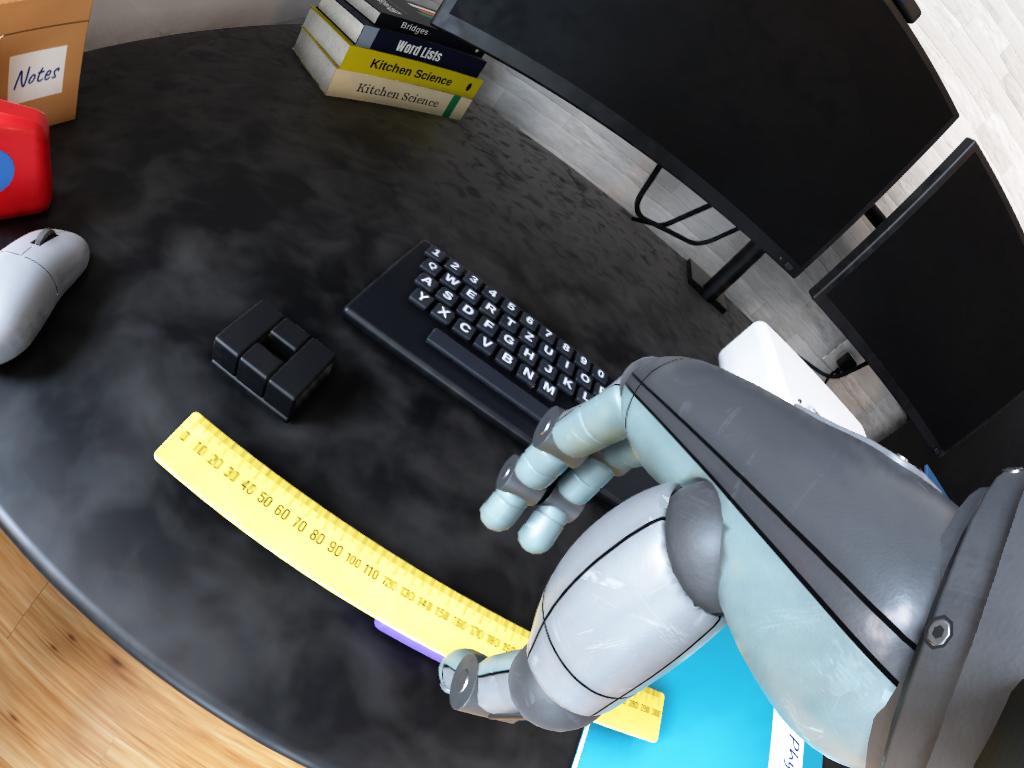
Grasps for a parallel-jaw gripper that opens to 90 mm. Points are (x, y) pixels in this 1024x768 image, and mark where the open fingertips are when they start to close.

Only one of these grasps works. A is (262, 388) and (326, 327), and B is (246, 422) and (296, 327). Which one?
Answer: B

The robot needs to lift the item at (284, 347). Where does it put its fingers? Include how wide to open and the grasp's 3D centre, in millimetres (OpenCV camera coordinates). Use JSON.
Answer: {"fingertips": [[208, 339], [311, 426]], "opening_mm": 83, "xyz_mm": [-146, -1, 257]}

